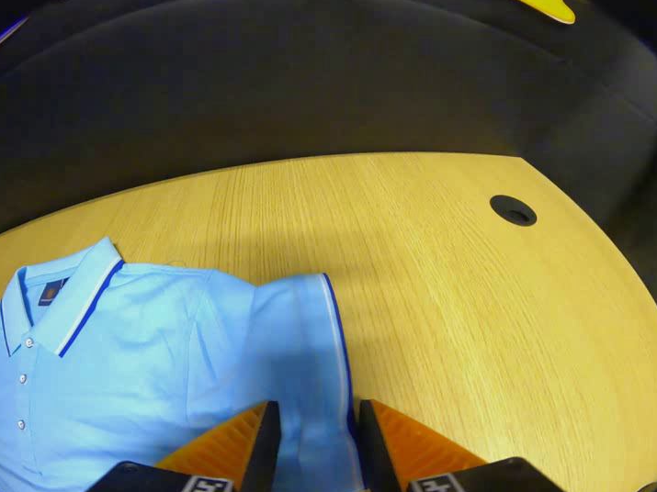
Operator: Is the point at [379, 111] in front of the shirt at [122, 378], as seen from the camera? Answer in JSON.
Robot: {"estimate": false}
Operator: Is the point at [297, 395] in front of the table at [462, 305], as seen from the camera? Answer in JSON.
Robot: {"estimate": true}
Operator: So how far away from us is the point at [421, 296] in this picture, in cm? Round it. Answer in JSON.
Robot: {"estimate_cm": 19}
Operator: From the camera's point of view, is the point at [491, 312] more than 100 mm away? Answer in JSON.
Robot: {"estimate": true}
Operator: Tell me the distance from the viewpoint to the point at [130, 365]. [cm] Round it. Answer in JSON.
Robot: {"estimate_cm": 14}
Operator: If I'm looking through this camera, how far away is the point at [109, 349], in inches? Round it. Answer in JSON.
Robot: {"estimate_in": 6}
